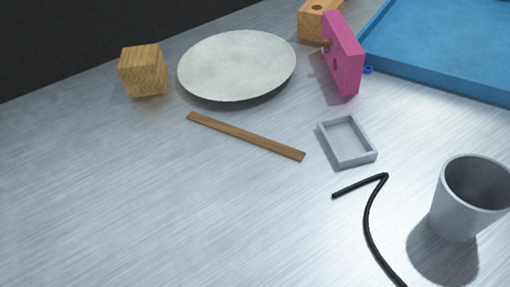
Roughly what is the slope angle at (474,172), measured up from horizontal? approximately 82 degrees
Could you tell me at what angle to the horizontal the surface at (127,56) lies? approximately 0 degrees
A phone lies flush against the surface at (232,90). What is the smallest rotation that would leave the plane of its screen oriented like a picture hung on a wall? approximately 89 degrees
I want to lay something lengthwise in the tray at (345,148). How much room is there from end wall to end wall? approximately 2.6 inches
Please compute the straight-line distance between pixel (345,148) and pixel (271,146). approximately 3.8 inches
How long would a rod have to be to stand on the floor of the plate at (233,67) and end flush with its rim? approximately 0.5 inches
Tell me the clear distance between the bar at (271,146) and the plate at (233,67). approximately 0.9 inches
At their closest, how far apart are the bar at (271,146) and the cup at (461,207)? approximately 6.0 inches
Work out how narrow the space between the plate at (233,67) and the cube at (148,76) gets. approximately 0.8 inches
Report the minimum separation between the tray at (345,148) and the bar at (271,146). approximately 1.1 inches
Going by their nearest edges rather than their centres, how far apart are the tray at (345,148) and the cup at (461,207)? approximately 3.2 inches
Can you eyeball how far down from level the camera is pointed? approximately 48 degrees
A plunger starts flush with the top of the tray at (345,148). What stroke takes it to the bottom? approximately 0.4 inches
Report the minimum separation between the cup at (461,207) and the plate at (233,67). approximately 10.1 inches
